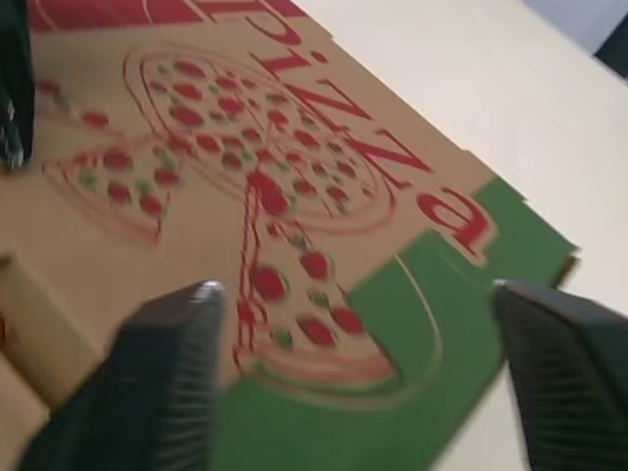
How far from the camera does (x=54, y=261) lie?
0.441 feet

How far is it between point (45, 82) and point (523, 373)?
0.471 ft

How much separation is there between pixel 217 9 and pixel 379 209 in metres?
0.113

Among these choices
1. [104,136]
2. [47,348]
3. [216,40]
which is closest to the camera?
[47,348]

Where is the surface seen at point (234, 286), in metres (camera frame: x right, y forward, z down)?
(-0.019, 0.158, 0.013)

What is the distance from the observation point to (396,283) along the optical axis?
0.193 m

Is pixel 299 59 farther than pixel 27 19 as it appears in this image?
Yes

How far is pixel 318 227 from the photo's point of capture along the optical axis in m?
0.194

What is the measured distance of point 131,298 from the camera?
5.45 inches

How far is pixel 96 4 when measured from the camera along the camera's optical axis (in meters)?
0.217

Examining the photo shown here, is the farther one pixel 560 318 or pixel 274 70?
pixel 274 70

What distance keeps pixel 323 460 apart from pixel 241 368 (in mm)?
26

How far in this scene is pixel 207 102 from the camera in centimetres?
21.2

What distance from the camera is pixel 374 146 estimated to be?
250 mm

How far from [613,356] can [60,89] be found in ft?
0.509

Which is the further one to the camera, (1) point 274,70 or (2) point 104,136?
(1) point 274,70

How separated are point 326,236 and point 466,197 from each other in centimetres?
8.8

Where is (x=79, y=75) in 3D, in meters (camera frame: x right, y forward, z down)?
(-0.067, 0.185, -0.045)

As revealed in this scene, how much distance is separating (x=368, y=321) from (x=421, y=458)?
0.039m

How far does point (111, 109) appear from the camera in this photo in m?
0.182

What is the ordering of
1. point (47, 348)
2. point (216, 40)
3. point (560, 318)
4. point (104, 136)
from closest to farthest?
point (560, 318), point (47, 348), point (104, 136), point (216, 40)

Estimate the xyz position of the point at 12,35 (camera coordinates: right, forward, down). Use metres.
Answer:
(-0.067, 0.143, -0.044)

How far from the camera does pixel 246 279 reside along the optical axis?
0.531ft
